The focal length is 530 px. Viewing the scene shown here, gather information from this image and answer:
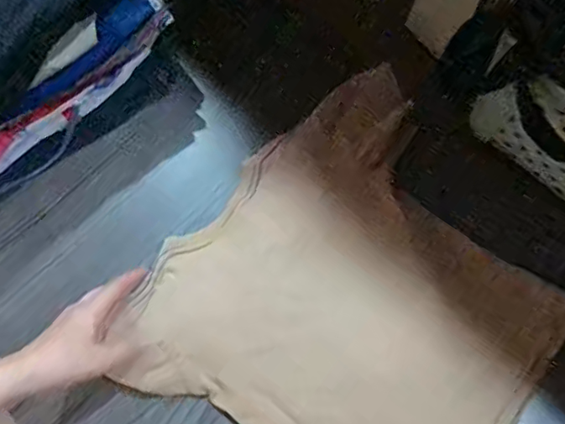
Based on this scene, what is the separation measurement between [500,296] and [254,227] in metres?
0.289

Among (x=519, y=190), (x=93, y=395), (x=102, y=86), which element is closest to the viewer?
(x=93, y=395)

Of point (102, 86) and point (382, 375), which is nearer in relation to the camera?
point (382, 375)

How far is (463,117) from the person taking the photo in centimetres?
82.8

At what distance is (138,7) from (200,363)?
1.288 ft

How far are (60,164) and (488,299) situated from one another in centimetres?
53.3

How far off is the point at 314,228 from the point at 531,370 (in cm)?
28.4

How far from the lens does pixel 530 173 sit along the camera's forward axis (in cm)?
86.3

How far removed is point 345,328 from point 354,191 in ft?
0.536

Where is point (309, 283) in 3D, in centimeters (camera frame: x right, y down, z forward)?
(3.0, 8.2, 60.5)

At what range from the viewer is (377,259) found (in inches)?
24.40

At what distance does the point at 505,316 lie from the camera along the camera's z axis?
0.600 meters

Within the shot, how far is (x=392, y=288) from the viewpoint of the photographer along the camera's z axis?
0.608 metres

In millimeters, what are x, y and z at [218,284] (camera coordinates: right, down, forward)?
(-73, 83, 606)

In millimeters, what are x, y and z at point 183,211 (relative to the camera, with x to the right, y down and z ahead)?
(-124, 0, 660)

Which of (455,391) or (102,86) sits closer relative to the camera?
(455,391)

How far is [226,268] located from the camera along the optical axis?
61.3 cm

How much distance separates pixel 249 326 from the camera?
58.8 centimetres

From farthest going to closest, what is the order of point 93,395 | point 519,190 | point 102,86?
point 519,190 > point 102,86 > point 93,395

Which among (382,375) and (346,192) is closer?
(382,375)

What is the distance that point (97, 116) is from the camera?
2.185ft

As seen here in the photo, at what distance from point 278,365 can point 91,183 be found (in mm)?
317

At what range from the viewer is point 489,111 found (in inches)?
32.17
